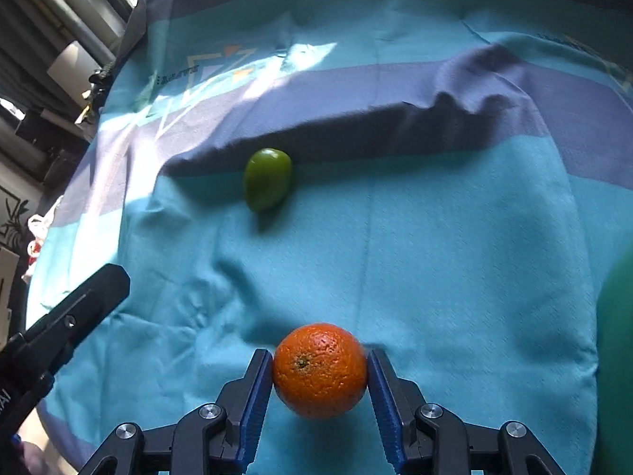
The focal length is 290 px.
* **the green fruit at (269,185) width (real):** 3.3 centimeters.
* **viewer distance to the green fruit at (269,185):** 18.5 centimeters.
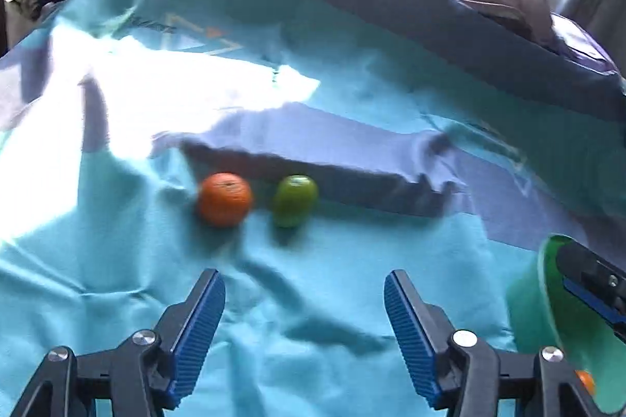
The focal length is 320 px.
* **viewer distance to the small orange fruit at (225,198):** 22.3 centimeters.
